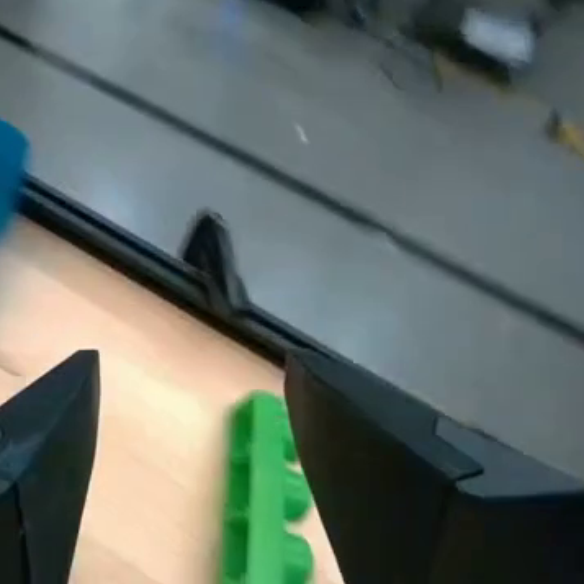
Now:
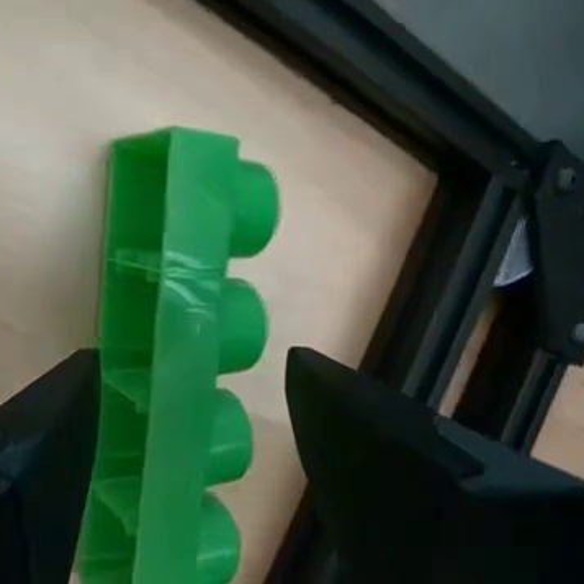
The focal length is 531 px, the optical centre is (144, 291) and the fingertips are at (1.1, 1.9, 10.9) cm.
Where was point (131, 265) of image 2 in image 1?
[238, 450]
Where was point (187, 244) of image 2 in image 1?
[265, 438]
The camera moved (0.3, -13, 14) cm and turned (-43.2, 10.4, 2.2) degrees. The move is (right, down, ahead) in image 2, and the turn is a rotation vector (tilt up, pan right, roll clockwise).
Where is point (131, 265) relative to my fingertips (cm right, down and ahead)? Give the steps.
Match in image 1: (238, 450)
Lens distortion: small
Corrected for the turn = (238, 450) rotated by (43.2, -10.4, -2.2) degrees = (137, 23)
Parallax in y = 23 - 265 = -242 px
Pixels from centre = 23 - 291 = -268 px
Depth = (focal length * move down - pixels from centre * move ahead) / parallax = (531 * (-13) - (-268) * 14) / (-242) = (-6903 - (-3752)) / (-242) = -3151 / (-242) = 13.0 cm
Right of the camera = (x - centre x) * depth / focal length = (131 - 144) * 13.0 / 531 = -0.3 cm
Down from the camera = (y - centre y) * depth / focal length = (265 - 291) * 13.0 / 531 = -0.6 cm
From the fingertips = (right, down, depth) - fingertips = (-0.3, -0.6, 13.0) - (1.1, 1.9, 10.9) = (-1.4, -2.5, 2.1) cm
Would the fingertips close on that exact spot? no
